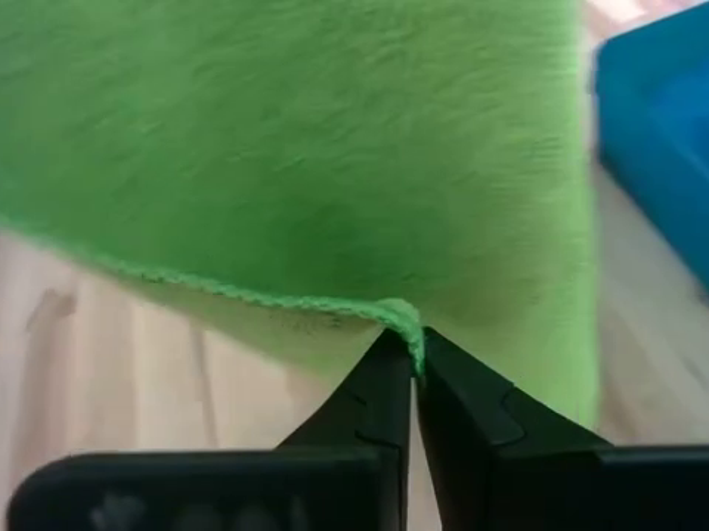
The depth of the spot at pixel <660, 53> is 26.2 centimetres.
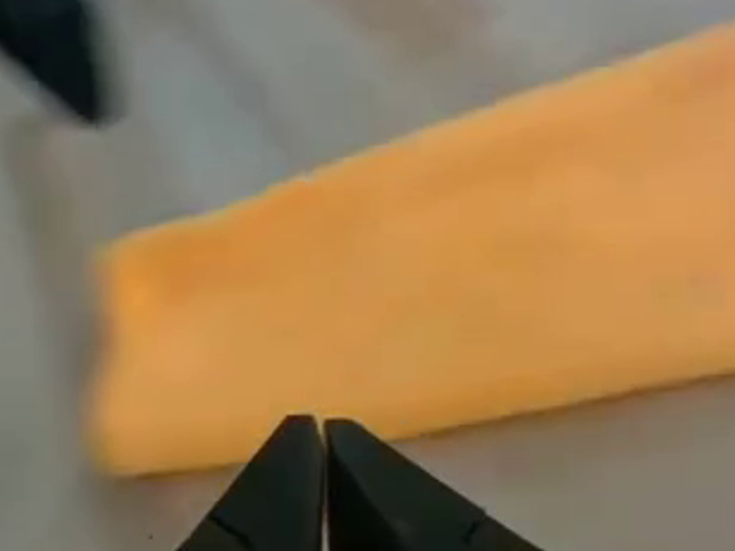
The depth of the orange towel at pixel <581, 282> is 22.6 centimetres.
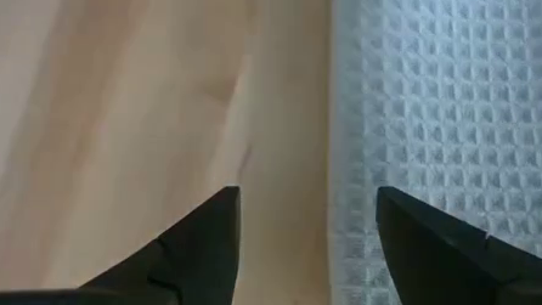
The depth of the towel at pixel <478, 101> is 14.3 centimetres.
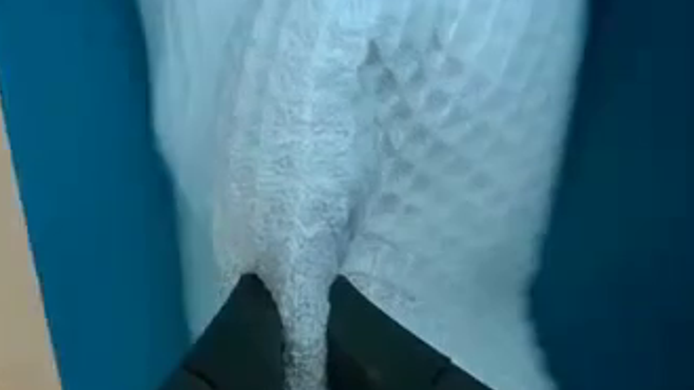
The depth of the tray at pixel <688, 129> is 16.9 centimetres.
